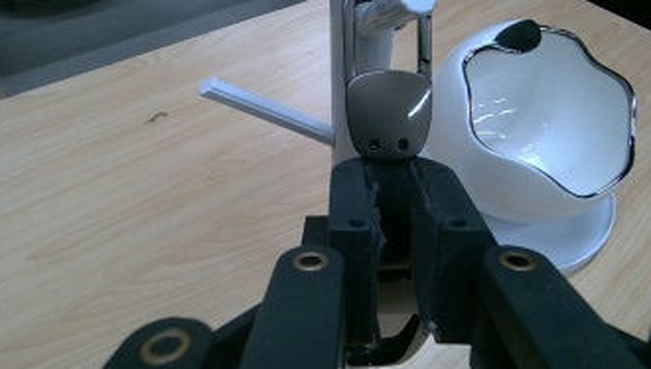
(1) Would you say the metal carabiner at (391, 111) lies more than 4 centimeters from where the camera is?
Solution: Yes
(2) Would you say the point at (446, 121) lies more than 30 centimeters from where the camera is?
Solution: No
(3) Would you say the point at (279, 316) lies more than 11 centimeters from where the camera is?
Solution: No
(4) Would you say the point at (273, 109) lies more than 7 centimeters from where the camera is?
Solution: Yes
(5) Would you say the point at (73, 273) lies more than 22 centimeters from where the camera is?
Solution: Yes
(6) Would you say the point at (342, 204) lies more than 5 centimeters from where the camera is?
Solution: Yes
